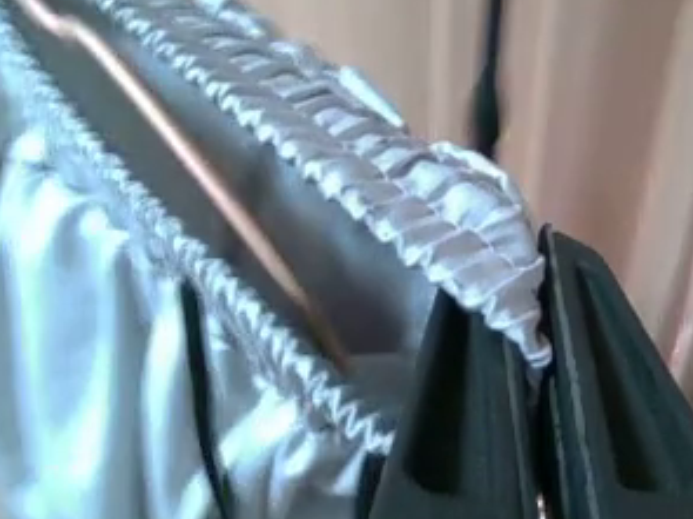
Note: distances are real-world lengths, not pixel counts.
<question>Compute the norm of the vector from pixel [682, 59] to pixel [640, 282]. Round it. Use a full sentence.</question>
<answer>The direct distance between pixel [682, 59] and pixel [640, 282] works out to 26 centimeters.</answer>
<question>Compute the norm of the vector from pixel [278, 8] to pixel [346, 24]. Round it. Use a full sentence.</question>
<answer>The direct distance between pixel [278, 8] and pixel [346, 24] works out to 13 centimeters.</answer>
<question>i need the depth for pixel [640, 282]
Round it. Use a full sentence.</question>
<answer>In camera coordinates, pixel [640, 282] has a depth of 79 centimeters.</answer>
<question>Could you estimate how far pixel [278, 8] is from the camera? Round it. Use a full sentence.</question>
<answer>Seen from the camera, pixel [278, 8] lies at a depth of 104 centimeters.</answer>
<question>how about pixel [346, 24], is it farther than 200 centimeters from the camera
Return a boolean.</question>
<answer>False</answer>
